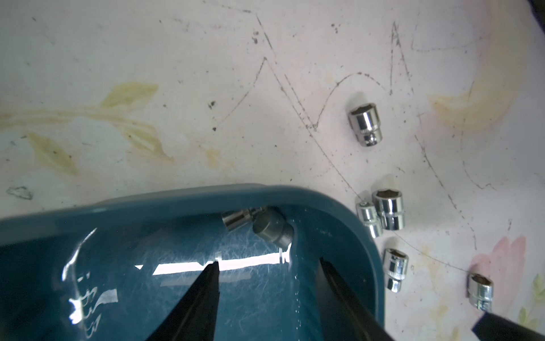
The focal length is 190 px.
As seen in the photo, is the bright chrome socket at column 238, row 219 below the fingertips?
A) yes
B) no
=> B)
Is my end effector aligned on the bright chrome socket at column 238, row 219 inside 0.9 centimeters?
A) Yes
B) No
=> B)
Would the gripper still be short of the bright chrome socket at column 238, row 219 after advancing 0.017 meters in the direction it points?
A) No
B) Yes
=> B)
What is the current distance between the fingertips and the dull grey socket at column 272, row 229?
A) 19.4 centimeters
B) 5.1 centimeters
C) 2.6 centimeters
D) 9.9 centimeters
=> C)
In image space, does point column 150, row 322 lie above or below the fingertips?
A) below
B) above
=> A)
